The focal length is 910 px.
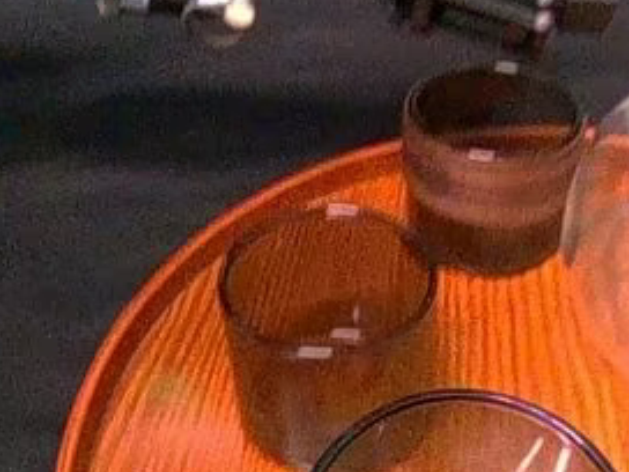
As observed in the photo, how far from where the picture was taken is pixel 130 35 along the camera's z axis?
1.808 ft

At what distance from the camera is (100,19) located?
0.570 metres

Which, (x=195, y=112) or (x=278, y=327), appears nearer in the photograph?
(x=278, y=327)

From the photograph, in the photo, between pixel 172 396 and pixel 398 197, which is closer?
pixel 172 396

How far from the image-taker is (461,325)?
1.121 ft

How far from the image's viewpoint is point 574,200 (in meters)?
0.317

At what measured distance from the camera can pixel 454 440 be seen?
0.196 meters

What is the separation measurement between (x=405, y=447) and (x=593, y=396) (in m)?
0.140

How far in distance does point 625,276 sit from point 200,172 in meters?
0.218

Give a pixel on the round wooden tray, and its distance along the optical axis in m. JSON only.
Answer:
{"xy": [107, 456], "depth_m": 0.307}

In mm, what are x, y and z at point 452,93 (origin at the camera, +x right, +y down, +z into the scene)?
(58, -59, 379)

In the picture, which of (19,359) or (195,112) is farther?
(195,112)

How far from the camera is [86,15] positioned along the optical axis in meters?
0.576

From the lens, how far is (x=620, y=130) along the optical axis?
1.010 ft

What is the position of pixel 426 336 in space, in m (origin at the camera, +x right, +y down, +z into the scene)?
(0.035, 0.031, 0.276)

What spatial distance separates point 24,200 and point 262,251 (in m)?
0.168

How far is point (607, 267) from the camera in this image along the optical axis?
29.9 centimetres

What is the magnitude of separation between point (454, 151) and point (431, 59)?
0.192m
